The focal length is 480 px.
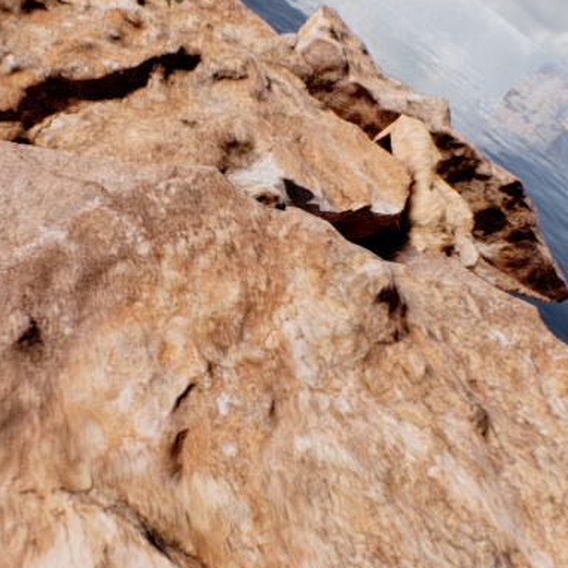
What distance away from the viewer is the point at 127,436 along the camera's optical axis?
15888 mm

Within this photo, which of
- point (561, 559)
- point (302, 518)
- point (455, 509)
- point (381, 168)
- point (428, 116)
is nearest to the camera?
point (302, 518)

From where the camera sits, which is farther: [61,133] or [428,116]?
[428,116]

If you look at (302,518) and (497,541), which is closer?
(302,518)

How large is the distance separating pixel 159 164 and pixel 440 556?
21960mm

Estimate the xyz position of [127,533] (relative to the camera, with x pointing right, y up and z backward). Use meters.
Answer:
(-4.53, -7.05, -13.75)

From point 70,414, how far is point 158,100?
77.5 feet

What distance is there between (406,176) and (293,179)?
2078 centimetres

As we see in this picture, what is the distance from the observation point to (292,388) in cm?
2179

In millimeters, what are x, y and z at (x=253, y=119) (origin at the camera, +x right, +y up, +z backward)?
(-2161, 11458, -32078)

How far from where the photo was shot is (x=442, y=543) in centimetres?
2014

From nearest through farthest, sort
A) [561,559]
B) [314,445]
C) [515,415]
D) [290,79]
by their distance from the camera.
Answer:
[314,445] < [561,559] < [515,415] < [290,79]

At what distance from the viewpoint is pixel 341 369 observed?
2467 centimetres

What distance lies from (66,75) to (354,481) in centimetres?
2616

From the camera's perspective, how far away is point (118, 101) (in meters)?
29.2

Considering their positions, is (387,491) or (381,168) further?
(381,168)

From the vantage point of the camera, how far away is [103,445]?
15.2 metres

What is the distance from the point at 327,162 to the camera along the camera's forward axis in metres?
41.4

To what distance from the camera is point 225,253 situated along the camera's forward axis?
2308 cm

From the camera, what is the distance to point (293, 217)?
28207 millimetres

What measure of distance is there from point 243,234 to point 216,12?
41.6m

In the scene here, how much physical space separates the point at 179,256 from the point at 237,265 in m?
3.38

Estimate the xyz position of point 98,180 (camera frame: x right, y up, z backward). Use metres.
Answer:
(-8.43, 4.74, -20.44)
